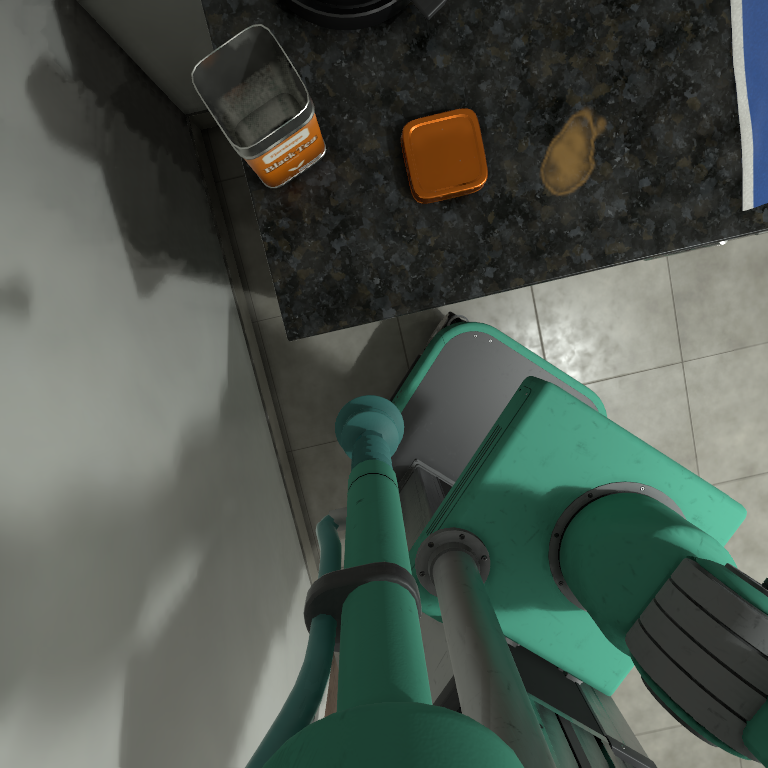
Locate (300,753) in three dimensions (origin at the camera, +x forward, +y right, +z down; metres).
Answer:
(0.064, -0.011, 0.049)

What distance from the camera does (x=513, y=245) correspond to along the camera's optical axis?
1.654 feet

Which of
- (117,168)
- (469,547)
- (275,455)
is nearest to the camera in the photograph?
(469,547)

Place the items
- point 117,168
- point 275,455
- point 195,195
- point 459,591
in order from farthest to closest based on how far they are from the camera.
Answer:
1. point 275,455
2. point 195,195
3. point 117,168
4. point 459,591

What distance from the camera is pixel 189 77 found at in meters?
1.093

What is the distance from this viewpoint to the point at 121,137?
85.3cm

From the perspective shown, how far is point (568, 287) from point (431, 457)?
2.160 ft

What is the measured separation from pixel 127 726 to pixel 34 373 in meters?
0.399

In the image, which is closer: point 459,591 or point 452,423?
point 459,591

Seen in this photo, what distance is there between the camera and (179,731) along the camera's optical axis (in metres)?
0.625

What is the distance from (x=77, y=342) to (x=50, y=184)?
20.9cm

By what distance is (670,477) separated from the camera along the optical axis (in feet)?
1.880

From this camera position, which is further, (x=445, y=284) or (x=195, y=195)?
(x=195, y=195)

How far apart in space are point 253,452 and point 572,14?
1017 mm

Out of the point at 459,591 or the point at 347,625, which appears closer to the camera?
the point at 347,625

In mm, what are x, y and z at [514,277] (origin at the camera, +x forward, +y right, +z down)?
(509, 137, -112)

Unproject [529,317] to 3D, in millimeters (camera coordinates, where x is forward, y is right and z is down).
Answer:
(1419, 427, -195)

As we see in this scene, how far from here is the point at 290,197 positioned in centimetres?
49.5

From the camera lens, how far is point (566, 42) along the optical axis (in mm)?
479

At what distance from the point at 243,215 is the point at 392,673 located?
4.741ft

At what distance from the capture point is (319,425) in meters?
1.455

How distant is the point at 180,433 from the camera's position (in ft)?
2.687

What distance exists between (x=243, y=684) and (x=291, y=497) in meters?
0.599
